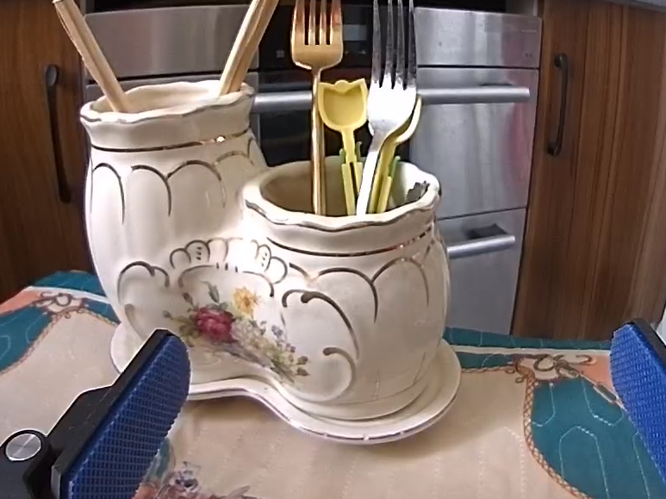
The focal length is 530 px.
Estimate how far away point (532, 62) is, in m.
0.728
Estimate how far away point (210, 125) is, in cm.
20.4
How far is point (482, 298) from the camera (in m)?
0.817
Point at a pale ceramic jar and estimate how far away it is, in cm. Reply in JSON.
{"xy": [169, 169], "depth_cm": 19.8}
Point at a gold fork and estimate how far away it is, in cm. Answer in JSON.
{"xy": [317, 17], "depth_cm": 28.1}
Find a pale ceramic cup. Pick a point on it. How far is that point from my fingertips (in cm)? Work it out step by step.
Where the fingertips would meet: at (407, 330), depth ≈ 12.9 cm
Pale ceramic cup: at (337, 308), depth ≈ 18.9 cm
Forward = object depth − fingertip depth = 18.9 − 12.9 = 6.0 cm
Right of the fingertips ≈ -2.5 cm
Down from the fingertips ≈ 0.9 cm
Distance = √(forward² + right² + down²) = √(6.0² + (-2.5)² + 0.9²) = 6.6 cm
